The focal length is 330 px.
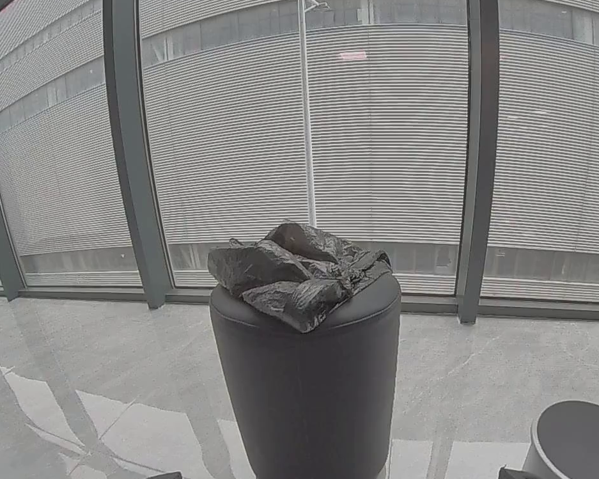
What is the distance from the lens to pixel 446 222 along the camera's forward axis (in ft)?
4.027

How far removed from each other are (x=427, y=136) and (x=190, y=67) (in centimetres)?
98.9

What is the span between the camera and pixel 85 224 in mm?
1681

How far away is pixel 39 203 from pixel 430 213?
2.097 meters

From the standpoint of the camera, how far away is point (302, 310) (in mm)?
392

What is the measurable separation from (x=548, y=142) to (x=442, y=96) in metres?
0.424

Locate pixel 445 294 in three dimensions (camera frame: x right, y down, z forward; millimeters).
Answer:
(612, 216, 1292)

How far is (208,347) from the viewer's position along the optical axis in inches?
45.14

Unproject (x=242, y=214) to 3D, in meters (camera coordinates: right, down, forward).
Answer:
(-0.242, -0.109, 1.435)

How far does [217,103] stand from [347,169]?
59.5 centimetres

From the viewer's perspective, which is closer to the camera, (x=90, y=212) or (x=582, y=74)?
(x=582, y=74)

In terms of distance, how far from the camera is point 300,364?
0.417 metres

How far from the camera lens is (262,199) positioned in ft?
4.580

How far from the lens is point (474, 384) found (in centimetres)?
81.7

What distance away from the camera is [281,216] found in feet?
4.575

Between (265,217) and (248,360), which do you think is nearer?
(248,360)

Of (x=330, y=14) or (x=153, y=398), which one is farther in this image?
(x=330, y=14)

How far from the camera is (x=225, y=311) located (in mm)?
475

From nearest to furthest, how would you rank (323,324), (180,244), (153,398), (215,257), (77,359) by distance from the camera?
(323,324), (215,257), (153,398), (77,359), (180,244)

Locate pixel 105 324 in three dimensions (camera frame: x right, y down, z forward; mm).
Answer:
(-908, 355, 1396)

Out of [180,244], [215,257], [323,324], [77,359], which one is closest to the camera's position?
[323,324]

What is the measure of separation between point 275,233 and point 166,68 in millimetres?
1159

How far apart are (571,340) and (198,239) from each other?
161.1 centimetres
